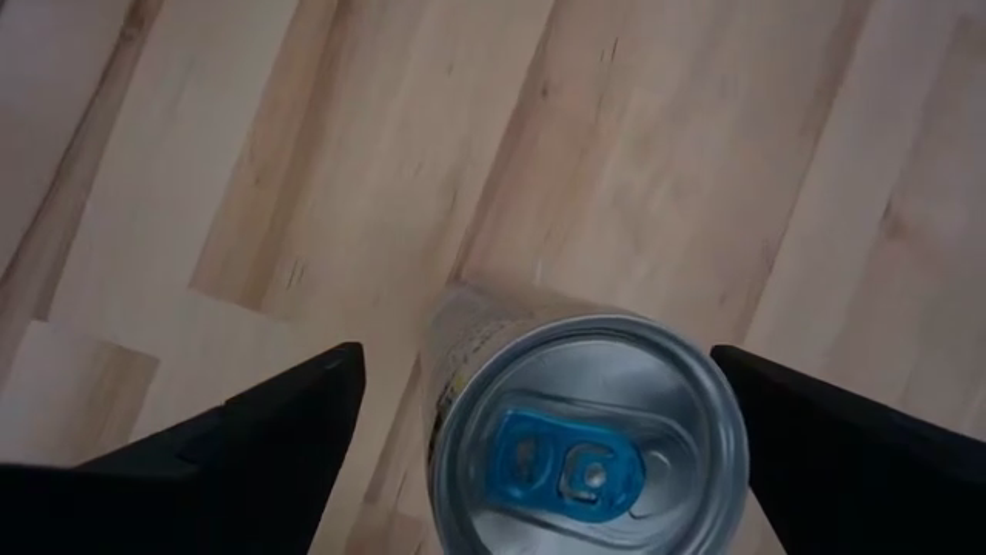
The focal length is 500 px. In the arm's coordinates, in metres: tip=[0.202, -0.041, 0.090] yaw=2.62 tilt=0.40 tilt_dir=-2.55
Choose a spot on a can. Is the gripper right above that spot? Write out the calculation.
Can: at (587, 438)
Where the gripper would land: (476, 330)
Gap right in the picture ≈ 0.000 m
Gap up in the picture ≈ -0.006 m
Picture right, in the arm's axes = (cos(yaw), sin(yaw)) = (cos(2.62), sin(2.62)) = (-0.867, 0.498)
Picture up, in the arm's axes = (-sin(yaw), cos(yaw)) = (-0.498, -0.867)
Move = gap right × picture right + gap up × picture up = 0.000 × (-0.867, 0.498) + (-0.006) × (-0.498, -0.867) = (0.003, 0.005) m
Target = tip + move = (0.202, -0.041) + (0.003, 0.005) = (0.205, -0.036) m
Distance to move = √(0.003² + 0.005²) = 0.006 m
Lined up (within 0.02 m)? 0.006 < 0.02, so yes
